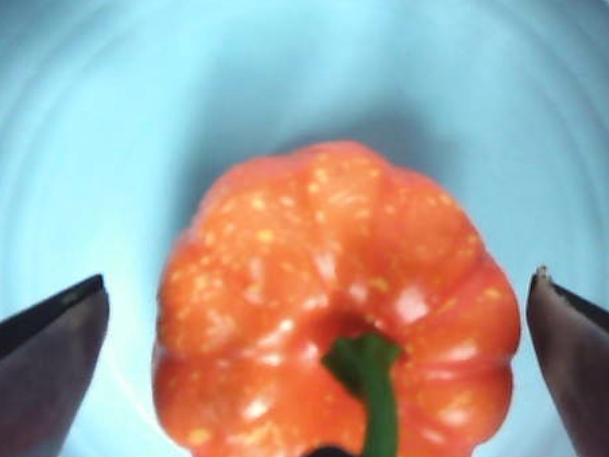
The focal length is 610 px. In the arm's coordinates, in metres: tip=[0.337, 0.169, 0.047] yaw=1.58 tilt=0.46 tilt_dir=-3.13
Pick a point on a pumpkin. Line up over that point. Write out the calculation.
Pumpkin: at (342, 370)
Spot straight below the gripper: (318, 291)
Gap right in the image ≈ 0.004 m
Gap up in the image ≈ -0.010 m
Image right, in the arm's axes = (cos(yaw), sin(yaw)) = (cos(1.58), sin(1.58)) = (-0.009, 1.000)
Image up, in the arm's axes = (-sin(yaw), cos(yaw)) = (-1.000, -0.009)
Move = gap right × image right + gap up × image up = 0.004 × (-0.009, 1.000) + (-0.010) × (-1.000, -0.009) = (0.010, 0.004) m
New position = tip + move = (0.337, 0.169) + (0.010, 0.004) = (0.347, 0.173) m
Length of the move = √(0.010² + 0.004²) = 0.011 m
Already lined up (within 0.02 m)? 0.011 < 0.02, so yes
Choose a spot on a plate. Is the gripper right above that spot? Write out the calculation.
Plate: at (54, 95)
Spot straight below the gripper: (318, 291)
Gap right in the image ≈ -0.070 m
Gap up in the image ≈ 0.048 m
Image right, in the arm's axes = (cos(yaw), sin(yaw)) = (cos(1.58), sin(1.58)) = (-0.009, 1.000)
Image up, in the arm's axes = (-sin(yaw), cos(yaw)) = (-1.000, -0.009)
Move = gap right × image right + gap up × image up = -0.070 × (-0.009, 1.000) + 0.048 × (-1.000, -0.009) = (-0.047, -0.070) m
New position = tip + move = (0.337, 0.169) + (-0.047, -0.070) = (0.290, 0.099) m
Length of the move = √((-0.047)² + (-0.070)²) = 0.084 m
Lined up (within 0.02 m)? 0.084 ≥ 0.02, so no
